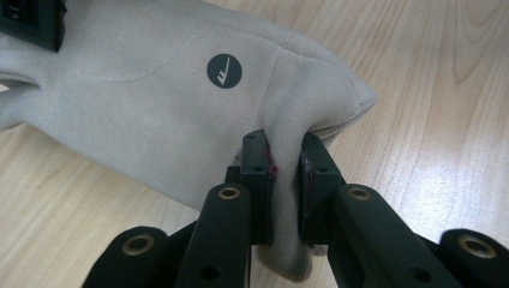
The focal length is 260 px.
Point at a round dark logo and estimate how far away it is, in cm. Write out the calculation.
Pixel: (223, 69)
Opposite edges: (212, 58), (237, 83)
Apparent size = √((237 - 212)² + (83 - 58)²) = 35 px
Physical size ≈ 1.7 cm
Distance from the camera = focal length · physical size / apparent size = 260 · 1.7 / 35 = 12.6 cm
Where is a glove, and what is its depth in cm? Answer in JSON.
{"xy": [174, 75], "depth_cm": 12.5}
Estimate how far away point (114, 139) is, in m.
0.123
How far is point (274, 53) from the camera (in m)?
0.122
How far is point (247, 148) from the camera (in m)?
0.093
